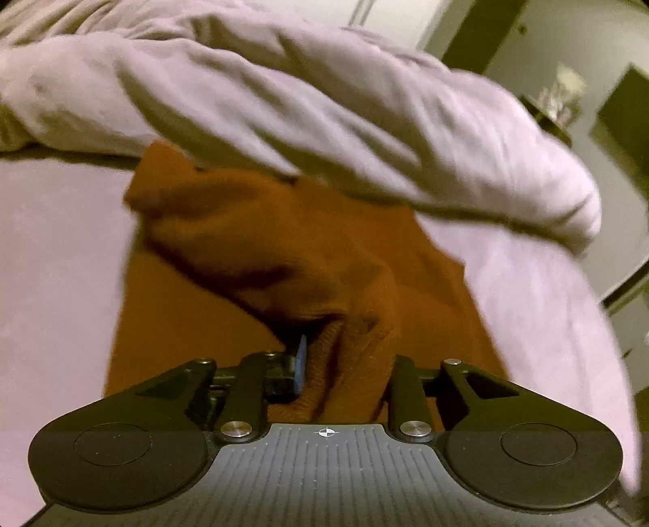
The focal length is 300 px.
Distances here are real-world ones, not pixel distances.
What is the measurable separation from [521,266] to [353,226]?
0.279 metres

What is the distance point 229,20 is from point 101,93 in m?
0.176

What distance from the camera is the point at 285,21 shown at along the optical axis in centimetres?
27.5

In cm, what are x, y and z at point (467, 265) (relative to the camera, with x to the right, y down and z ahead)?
(17.1, -0.1, 33.7)

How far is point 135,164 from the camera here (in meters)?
0.269

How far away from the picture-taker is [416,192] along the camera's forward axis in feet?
1.117

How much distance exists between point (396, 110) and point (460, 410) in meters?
0.309

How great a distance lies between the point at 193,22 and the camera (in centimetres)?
27.1

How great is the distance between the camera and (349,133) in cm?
29.9

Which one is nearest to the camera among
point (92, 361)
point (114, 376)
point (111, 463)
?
point (111, 463)

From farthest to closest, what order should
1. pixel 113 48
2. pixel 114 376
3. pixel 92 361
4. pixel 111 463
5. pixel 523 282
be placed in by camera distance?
1. pixel 523 282
2. pixel 113 48
3. pixel 92 361
4. pixel 114 376
5. pixel 111 463

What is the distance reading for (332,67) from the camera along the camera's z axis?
0.279 metres

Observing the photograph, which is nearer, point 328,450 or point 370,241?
point 328,450

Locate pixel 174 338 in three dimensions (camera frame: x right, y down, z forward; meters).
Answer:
(-0.088, 0.042, 0.157)

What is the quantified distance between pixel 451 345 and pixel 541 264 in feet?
1.097

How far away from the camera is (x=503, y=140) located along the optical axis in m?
0.334

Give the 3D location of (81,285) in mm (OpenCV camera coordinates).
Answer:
(-194, 15, 182)

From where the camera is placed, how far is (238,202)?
16.4cm

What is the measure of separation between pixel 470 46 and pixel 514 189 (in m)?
3.436

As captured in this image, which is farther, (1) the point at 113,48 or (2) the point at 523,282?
(2) the point at 523,282

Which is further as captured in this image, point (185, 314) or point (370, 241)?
point (370, 241)

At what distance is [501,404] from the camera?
63 millimetres

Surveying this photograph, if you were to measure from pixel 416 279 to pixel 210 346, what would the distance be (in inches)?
7.09
